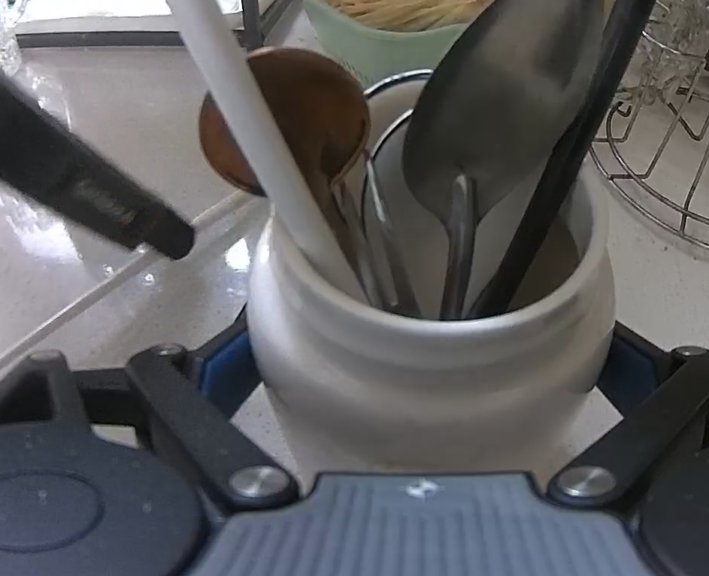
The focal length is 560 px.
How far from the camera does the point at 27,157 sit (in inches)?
4.82

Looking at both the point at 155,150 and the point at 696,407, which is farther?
the point at 155,150

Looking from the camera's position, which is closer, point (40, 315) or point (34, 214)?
point (40, 315)

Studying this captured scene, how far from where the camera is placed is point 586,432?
190 mm

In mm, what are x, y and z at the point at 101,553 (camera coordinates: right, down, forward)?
(-27, 29, 49)

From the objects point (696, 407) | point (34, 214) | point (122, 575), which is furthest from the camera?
point (34, 214)

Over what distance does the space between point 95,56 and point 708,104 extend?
501 mm

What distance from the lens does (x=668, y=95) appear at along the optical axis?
0.321 metres

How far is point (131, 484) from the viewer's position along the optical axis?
0.059m

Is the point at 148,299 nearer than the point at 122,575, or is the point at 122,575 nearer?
the point at 122,575

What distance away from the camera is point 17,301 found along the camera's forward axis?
257 millimetres

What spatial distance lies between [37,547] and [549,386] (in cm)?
7.6

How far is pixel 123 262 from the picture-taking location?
273 mm

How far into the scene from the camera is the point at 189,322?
0.249m

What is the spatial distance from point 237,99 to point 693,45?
0.303 metres

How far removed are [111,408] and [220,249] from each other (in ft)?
0.641

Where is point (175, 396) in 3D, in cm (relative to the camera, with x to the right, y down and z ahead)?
(-2.7, 1.7, 8.0)

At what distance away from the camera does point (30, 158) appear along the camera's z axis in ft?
0.403

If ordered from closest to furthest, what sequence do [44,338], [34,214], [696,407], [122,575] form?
[122,575] → [696,407] → [44,338] → [34,214]

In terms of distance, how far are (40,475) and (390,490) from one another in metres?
0.043

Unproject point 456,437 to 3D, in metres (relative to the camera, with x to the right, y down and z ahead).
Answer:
(0.016, 0.024, 0.086)

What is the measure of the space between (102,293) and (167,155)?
10.7cm

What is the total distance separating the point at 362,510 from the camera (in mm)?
59
